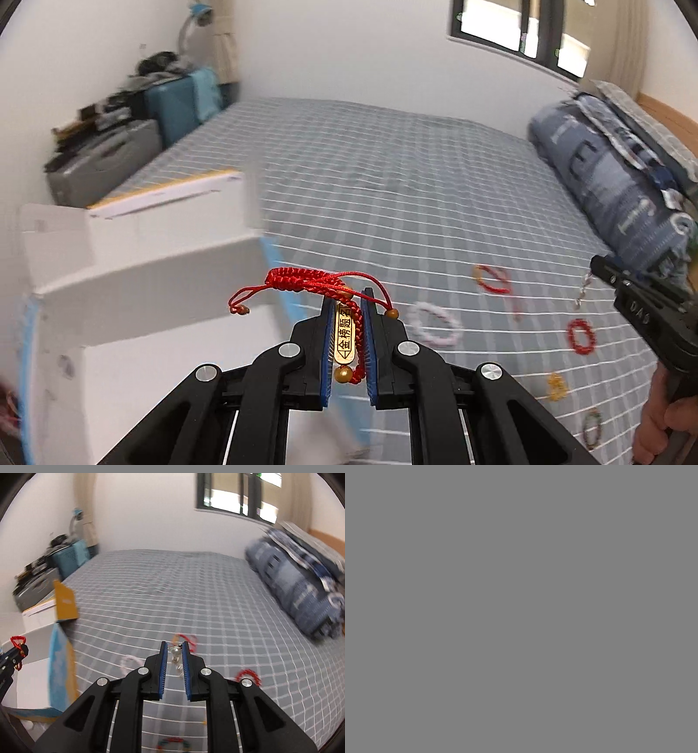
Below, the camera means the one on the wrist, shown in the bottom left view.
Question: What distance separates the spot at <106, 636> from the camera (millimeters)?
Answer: Approximately 381 mm

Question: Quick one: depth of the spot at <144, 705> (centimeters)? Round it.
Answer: Approximately 23 cm

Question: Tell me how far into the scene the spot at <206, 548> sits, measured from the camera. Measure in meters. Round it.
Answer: Approximately 1.00 m

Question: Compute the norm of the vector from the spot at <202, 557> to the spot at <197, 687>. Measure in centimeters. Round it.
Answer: Approximately 103 cm

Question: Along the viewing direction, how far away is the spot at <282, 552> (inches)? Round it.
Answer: Approximately 21 in

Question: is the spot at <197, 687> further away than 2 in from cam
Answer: Yep

